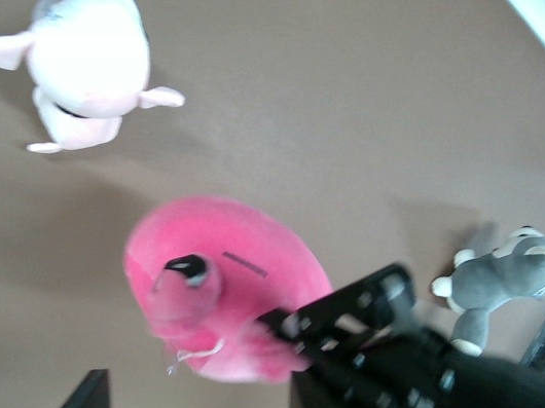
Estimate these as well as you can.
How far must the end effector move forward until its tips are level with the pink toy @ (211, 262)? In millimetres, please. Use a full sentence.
The along-axis distance from the fingertips to the pink toy @ (211, 262) works out to 78 millimetres.
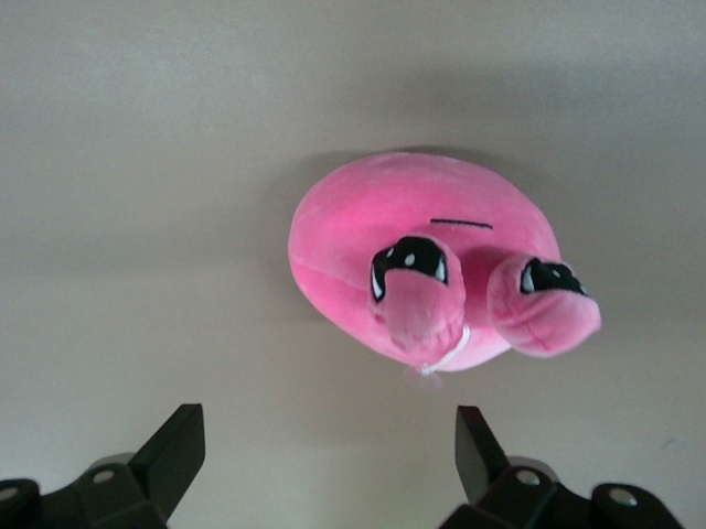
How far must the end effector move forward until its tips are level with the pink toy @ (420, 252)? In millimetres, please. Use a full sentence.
The along-axis distance from the fingertips to the pink toy @ (420, 252) works out to 41 millimetres.
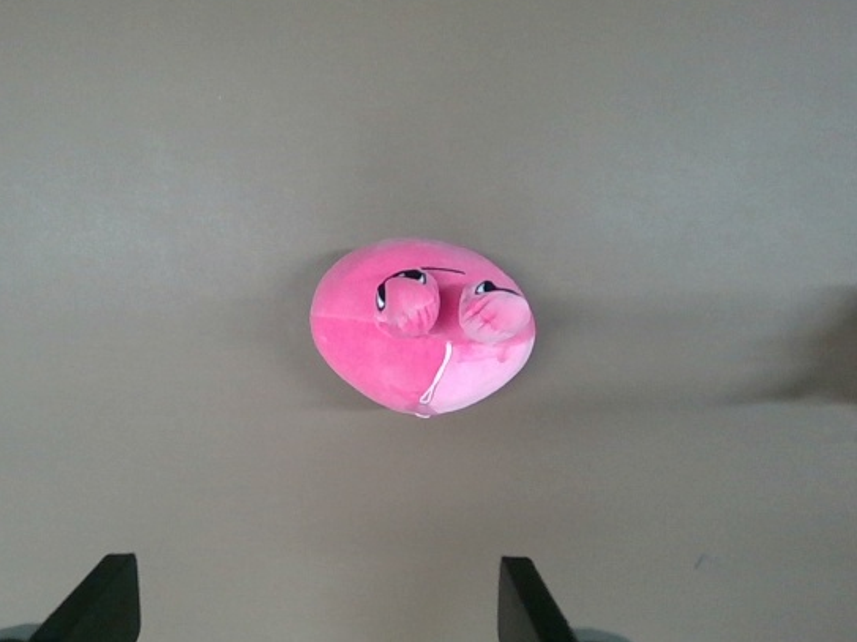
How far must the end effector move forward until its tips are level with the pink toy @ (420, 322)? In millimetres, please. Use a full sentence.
The along-axis distance from the fingertips to the pink toy @ (420, 322) works out to 251 millimetres.
